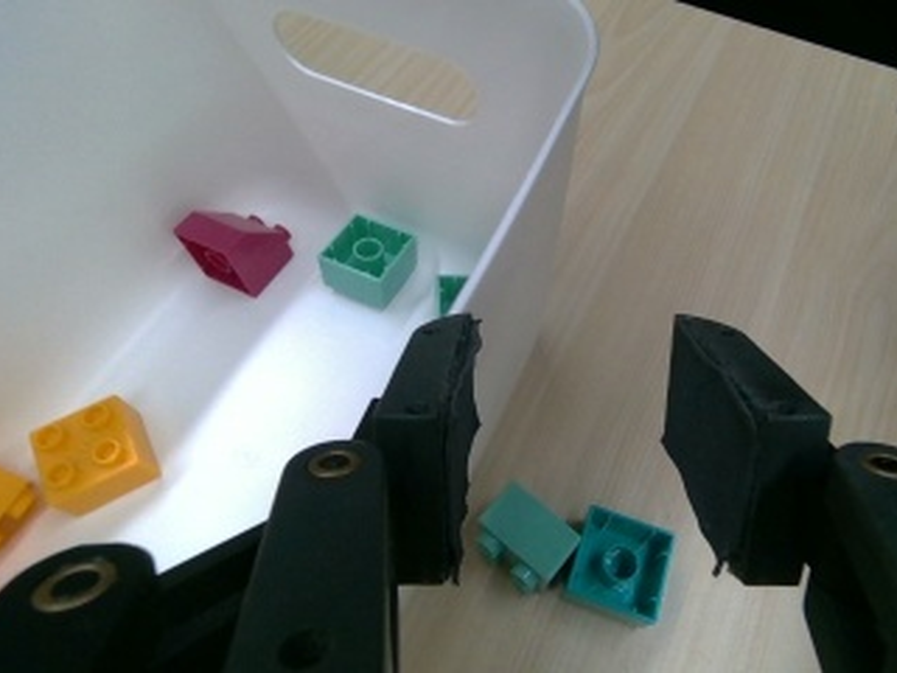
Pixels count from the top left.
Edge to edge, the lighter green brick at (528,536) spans 3 centimeters.
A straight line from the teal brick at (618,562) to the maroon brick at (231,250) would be 20 centimeters long.
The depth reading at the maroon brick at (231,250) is 26 centimeters.
